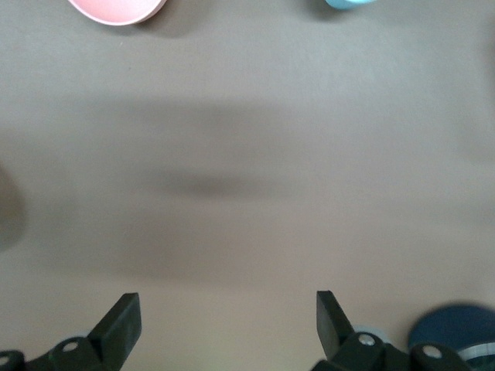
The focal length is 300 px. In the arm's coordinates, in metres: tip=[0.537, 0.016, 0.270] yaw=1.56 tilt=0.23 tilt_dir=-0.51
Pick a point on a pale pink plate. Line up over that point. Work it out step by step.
Pale pink plate: at (107, 11)
Spot straight below the gripper: (261, 168)
Gap right in the image: about -0.186 m
Gap up in the image: about 0.199 m
Image right, in the arm's axes = (cos(yaw), sin(yaw)) = (cos(1.56), sin(1.56)) = (0.011, 1.000)
Image up, in the arm's axes = (-sin(yaw), cos(yaw)) = (-1.000, 0.011)
Move = gap right * image right + gap up * image up = -0.186 * (0.011, 1.000) + 0.199 * (-1.000, 0.011) = (-0.201, -0.184) m
New position = tip + move = (0.537, 0.016) + (-0.201, -0.184) = (0.336, -0.168) m
Length of the move = sqrt((-0.201)^2 + (-0.184)^2) = 0.273 m
Lined up already (within 0.02 m)? 0.273 >= 0.02, so no
